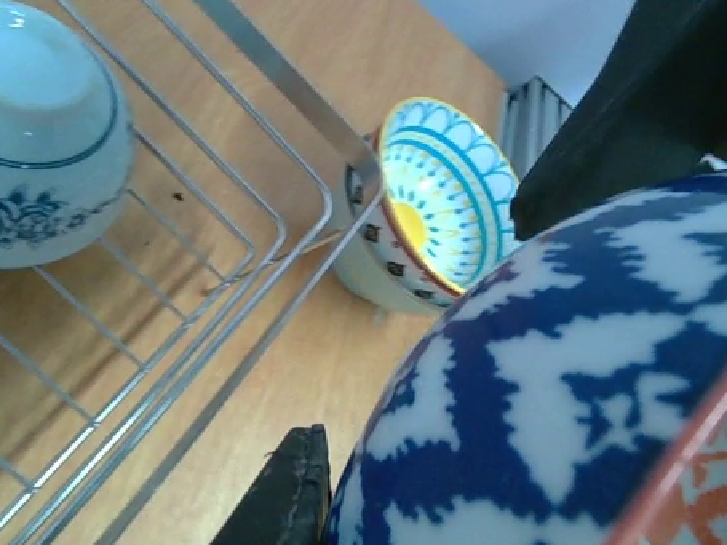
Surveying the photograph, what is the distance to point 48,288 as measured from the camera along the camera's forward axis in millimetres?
275

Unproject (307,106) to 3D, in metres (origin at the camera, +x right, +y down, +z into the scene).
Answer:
(-0.025, -0.074, 0.276)

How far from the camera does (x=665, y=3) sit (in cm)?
13.2

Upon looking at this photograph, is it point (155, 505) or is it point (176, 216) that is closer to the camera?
point (155, 505)

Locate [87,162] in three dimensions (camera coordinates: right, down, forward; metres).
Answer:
(-0.105, -0.042, 0.235)

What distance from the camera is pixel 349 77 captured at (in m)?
0.493

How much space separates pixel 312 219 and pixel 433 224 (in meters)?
0.077

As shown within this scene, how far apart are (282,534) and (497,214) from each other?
349mm

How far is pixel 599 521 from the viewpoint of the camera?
0.128 feet

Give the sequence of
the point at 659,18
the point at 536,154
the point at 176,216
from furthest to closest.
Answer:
the point at 536,154 → the point at 176,216 → the point at 659,18

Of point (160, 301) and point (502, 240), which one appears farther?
point (502, 240)

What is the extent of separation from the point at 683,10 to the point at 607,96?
0.024m

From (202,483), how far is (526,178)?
0.214 m

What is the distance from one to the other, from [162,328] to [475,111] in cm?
40.9

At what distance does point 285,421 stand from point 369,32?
368mm

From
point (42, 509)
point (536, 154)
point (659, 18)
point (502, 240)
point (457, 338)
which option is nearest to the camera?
point (457, 338)

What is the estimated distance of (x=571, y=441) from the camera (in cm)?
4.3

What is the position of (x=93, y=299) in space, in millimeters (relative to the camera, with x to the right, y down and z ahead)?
(-123, 12, 285)

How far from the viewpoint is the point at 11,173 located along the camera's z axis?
21.5 centimetres

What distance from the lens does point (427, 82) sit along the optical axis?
0.570m

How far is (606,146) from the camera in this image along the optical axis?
5.38 inches

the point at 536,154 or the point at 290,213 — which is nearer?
the point at 290,213

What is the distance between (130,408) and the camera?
0.275m
